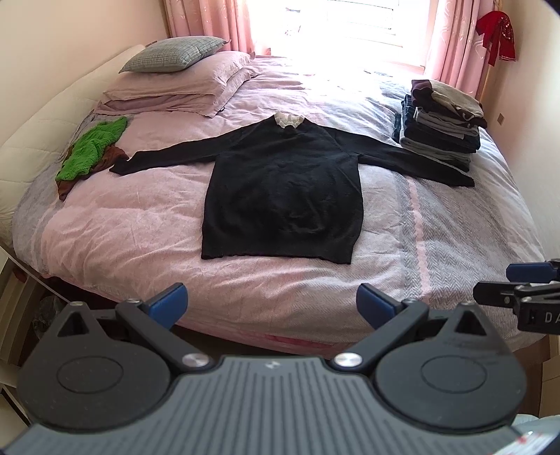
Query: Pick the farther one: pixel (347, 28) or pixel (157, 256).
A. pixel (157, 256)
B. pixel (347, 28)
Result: B. pixel (347, 28)
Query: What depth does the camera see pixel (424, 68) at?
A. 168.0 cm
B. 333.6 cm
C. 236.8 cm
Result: A. 168.0 cm
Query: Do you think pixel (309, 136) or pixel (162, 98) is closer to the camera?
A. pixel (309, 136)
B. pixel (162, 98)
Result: A. pixel (309, 136)
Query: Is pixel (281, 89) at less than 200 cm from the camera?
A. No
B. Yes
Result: B. Yes
